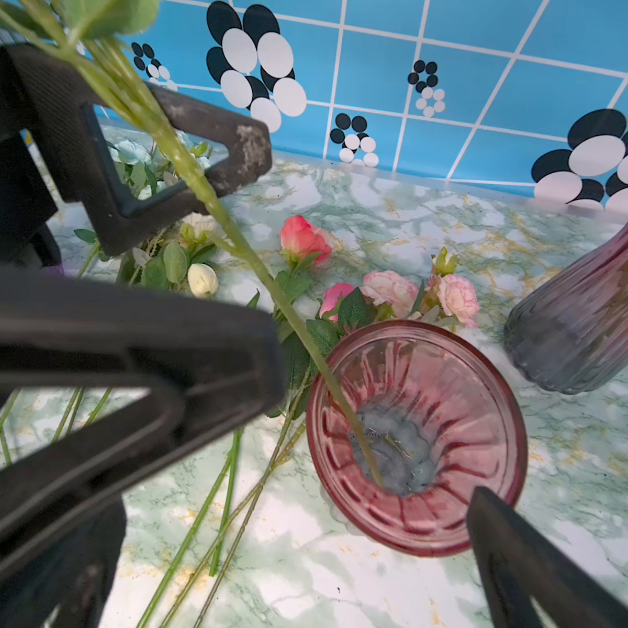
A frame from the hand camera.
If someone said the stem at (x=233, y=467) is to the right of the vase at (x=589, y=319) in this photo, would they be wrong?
Yes
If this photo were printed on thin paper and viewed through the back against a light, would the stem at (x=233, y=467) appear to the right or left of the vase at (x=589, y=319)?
Right
